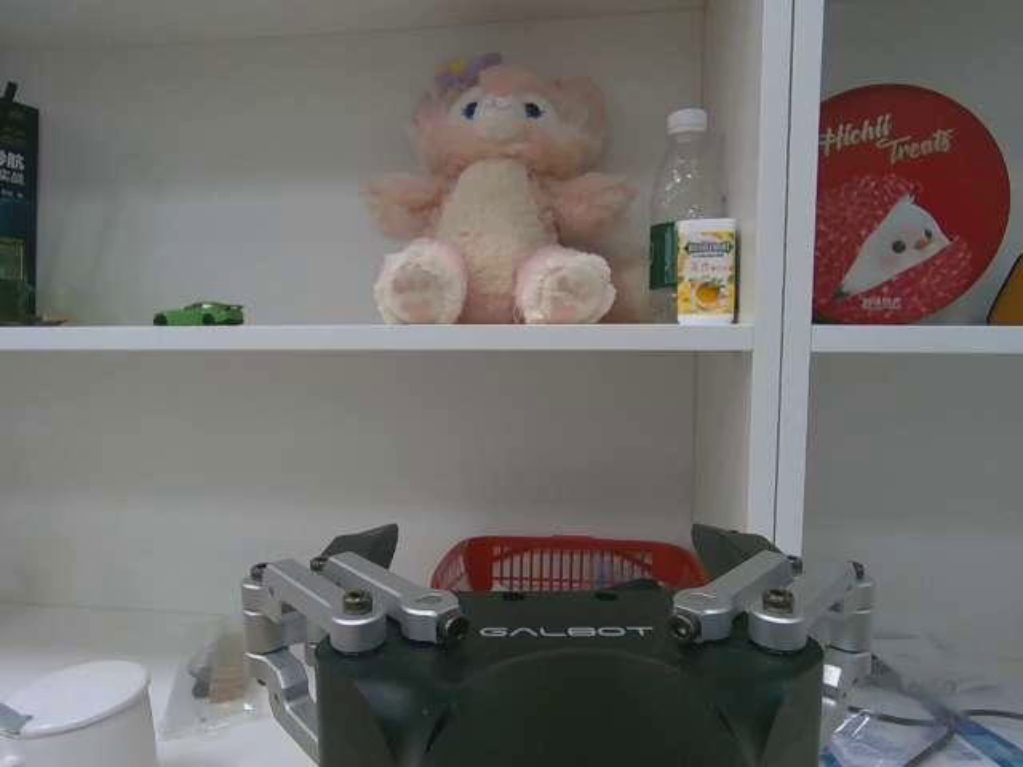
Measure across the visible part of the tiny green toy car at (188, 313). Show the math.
Physical size ≈ 7.8 cm
Edges: (157, 313), (242, 313)
Apparent size = 242 - 157 = 85 px
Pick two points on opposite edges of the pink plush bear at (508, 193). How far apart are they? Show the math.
Physical size ≈ 24.2 cm
Edges: (368, 193), (632, 193)
Apparent size = 632 - 368 = 264 px
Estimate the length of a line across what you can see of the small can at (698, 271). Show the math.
Physical size ≈ 4.2 cm
Edges: (678, 271), (736, 271)
Apparent size = 736 - 678 = 58 px
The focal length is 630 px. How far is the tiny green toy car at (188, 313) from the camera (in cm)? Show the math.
Depth = focal length * physical size / apparent size = 630 * 7.8 / 85 = 57.8 cm
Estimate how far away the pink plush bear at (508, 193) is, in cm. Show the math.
Depth = focal length * physical size / apparent size = 630 * 24.2 / 264 = 57.8 cm
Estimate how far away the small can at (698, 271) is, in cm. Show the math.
Depth = focal length * physical size / apparent size = 630 * 4.2 / 58 = 45.6 cm
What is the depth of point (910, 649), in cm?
63.6
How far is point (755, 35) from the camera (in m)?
0.433
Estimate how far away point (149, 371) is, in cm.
74.8
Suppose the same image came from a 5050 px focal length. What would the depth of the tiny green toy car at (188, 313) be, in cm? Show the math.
Depth = focal length * physical size / apparent size = 5050 * 7.8 / 85 = 463.4 cm
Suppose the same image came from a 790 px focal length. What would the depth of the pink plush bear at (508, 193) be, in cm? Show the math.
Depth = focal length * physical size / apparent size = 790 * 24.2 / 264 = 72.4 cm
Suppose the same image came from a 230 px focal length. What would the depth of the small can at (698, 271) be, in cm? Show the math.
Depth = focal length * physical size / apparent size = 230 * 4.2 / 58 = 16.7 cm
